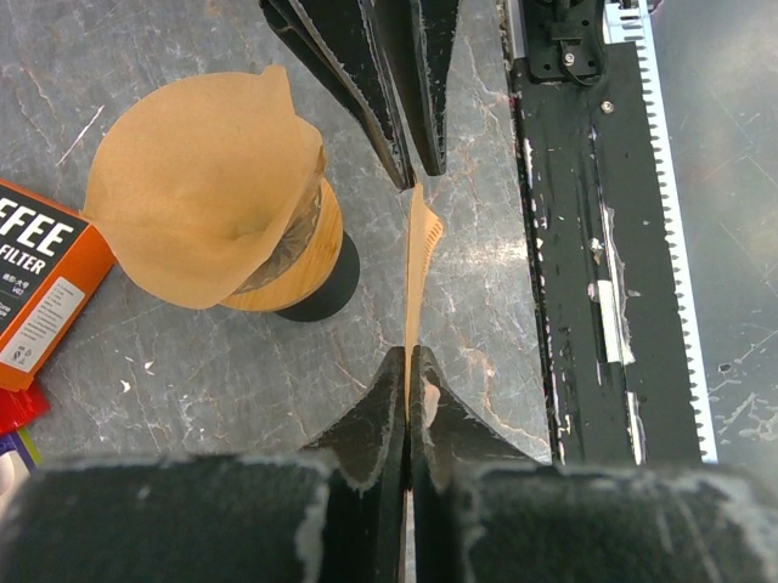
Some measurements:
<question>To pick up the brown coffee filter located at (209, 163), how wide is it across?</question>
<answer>3.9 in</answer>
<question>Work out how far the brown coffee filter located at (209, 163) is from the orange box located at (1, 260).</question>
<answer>9.3 in</answer>
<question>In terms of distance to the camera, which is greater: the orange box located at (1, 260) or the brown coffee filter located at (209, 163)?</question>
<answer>the orange box</answer>
